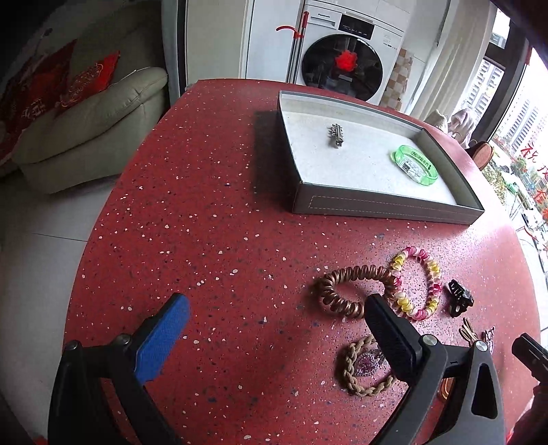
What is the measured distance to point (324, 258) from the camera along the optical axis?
163 mm

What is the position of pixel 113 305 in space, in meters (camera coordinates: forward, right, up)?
(0.119, -0.125, -0.054)

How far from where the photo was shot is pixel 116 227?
0.507 feet

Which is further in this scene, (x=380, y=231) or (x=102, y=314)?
(x=380, y=231)

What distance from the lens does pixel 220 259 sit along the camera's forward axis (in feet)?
0.501

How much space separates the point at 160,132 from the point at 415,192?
351 mm

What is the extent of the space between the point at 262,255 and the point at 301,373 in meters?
0.090

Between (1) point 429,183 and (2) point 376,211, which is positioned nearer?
(2) point 376,211

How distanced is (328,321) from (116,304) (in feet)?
0.522

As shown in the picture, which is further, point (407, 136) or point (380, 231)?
point (407, 136)

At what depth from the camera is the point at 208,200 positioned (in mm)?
182

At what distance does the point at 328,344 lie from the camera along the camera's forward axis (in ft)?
0.417

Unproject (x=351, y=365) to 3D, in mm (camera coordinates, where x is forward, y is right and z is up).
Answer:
(114, 50, -87)

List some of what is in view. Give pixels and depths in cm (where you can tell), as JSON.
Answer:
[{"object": "purple charm", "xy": [362, 366], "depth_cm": 11.6}, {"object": "pink-and-yellow bead bracelet", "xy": [415, 284]}]

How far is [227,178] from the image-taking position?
0.199 m

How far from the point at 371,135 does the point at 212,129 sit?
0.243 m

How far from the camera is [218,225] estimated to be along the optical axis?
168mm

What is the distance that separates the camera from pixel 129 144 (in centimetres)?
65.7
